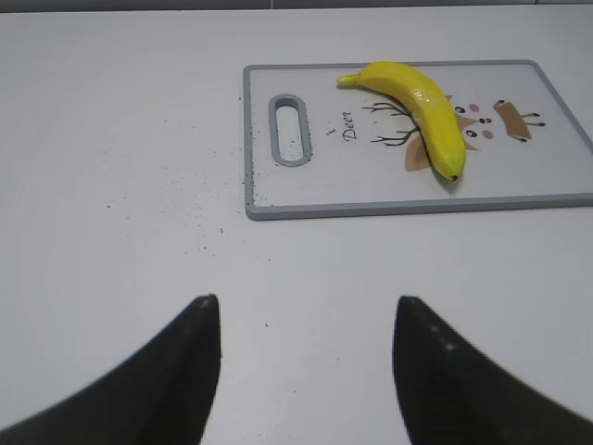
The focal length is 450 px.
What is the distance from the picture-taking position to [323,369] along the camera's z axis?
1.077 ft

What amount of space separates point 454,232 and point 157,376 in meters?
0.365

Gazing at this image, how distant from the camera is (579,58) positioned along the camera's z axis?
570 millimetres

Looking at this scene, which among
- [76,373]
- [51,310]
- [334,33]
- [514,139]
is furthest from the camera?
[334,33]

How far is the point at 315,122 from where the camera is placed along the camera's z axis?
19.26 inches

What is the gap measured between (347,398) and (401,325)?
23.0cm

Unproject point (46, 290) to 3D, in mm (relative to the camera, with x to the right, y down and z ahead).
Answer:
(-201, 65, 366)

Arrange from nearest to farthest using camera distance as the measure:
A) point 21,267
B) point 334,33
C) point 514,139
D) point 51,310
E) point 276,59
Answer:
point 51,310 → point 21,267 → point 514,139 → point 276,59 → point 334,33

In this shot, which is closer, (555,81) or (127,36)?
(555,81)

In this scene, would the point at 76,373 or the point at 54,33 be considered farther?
the point at 54,33

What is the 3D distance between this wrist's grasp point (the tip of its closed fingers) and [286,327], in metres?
0.235

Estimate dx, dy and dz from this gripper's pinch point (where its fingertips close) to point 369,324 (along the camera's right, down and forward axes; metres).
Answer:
(0.052, 0.056, 0.230)

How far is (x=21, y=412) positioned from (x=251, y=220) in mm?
218

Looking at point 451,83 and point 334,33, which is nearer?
point 451,83

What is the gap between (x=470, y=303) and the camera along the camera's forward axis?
0.362 m

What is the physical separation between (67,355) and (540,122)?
49.5 cm

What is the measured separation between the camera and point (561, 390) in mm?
321

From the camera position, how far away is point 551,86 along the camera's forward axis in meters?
0.523

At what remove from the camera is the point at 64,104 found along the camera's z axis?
1.671ft

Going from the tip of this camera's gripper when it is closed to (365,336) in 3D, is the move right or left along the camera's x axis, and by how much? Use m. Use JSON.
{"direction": "right", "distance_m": 0.048}

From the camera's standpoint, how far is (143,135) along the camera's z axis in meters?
0.479

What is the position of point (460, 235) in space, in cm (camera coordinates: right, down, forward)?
(14.3, 2.3, 40.3)

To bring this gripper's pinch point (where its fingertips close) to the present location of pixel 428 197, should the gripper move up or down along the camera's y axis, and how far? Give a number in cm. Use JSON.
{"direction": "up", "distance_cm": 4.3}

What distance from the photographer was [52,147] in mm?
466

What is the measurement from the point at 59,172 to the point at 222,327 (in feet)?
0.773

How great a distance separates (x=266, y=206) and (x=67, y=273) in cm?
17.4

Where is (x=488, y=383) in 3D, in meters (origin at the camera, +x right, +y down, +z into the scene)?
(0.033, 0.030, 0.079)
